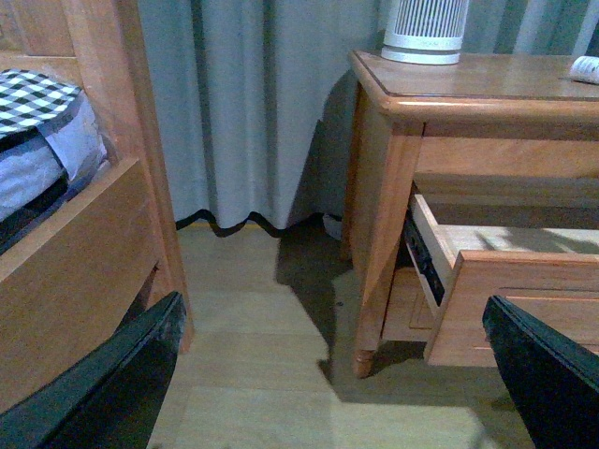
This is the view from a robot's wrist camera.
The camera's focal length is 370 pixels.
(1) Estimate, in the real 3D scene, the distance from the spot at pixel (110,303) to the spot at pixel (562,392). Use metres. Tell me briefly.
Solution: The distance is about 0.437 metres.
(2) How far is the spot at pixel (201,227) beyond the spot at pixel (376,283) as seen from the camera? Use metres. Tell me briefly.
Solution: About 0.558 metres further away.
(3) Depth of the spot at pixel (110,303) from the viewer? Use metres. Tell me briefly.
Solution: 0.418 metres.
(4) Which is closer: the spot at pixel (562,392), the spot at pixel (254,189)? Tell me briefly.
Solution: That would be the spot at pixel (562,392).
